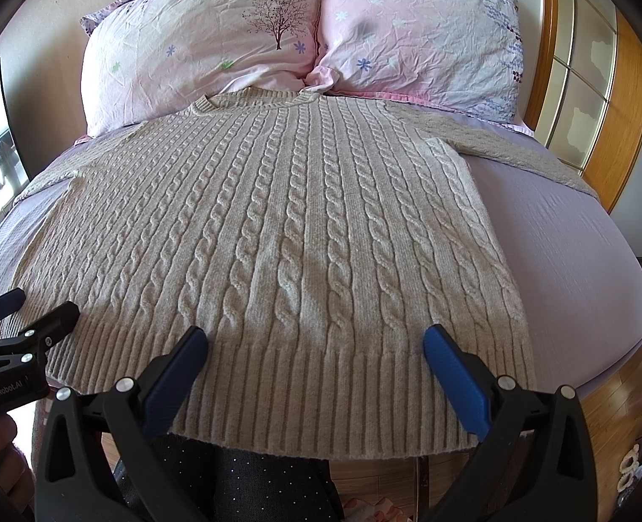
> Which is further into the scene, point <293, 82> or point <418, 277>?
point <293, 82>
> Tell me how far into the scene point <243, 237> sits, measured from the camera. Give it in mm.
138 millimeters
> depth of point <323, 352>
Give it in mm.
99 millimeters
